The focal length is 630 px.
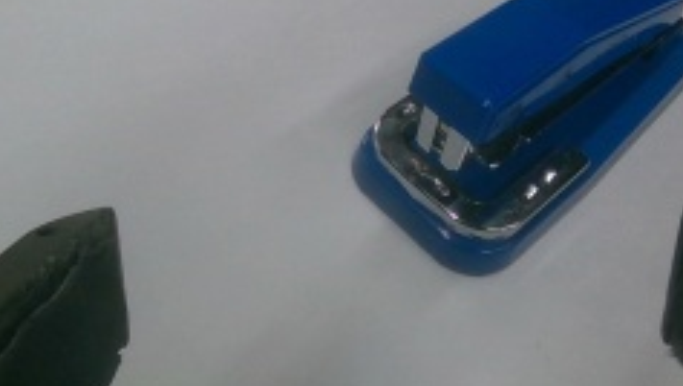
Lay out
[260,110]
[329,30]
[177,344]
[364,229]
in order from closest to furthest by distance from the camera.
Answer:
[177,344] < [364,229] < [260,110] < [329,30]

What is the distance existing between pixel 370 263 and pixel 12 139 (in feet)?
0.402

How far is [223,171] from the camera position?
197 millimetres

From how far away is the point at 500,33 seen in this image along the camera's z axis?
0.517ft

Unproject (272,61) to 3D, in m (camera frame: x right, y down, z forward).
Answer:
(-0.025, -0.047, 0.225)

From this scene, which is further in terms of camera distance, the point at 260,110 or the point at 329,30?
the point at 329,30

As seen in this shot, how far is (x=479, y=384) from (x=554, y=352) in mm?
23

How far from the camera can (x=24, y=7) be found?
23.5 centimetres

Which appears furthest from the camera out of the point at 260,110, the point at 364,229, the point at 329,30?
the point at 329,30

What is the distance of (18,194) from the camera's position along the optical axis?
18.9cm

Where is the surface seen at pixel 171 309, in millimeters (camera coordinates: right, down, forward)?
(-47, 32, 171)

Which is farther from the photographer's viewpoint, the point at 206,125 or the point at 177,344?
the point at 206,125

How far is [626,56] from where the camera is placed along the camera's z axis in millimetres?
198

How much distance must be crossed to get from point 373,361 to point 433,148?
0.060 metres

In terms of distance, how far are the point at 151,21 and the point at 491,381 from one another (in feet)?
0.571

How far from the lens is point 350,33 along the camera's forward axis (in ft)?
0.774

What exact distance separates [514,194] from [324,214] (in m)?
0.056

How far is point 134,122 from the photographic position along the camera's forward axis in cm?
20.7

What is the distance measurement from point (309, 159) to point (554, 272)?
82mm

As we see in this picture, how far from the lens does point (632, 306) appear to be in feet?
0.583

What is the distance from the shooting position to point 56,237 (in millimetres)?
83

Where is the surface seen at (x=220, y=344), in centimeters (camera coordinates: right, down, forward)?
(-3.2, 4.0, 16.6)

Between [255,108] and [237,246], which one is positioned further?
[255,108]
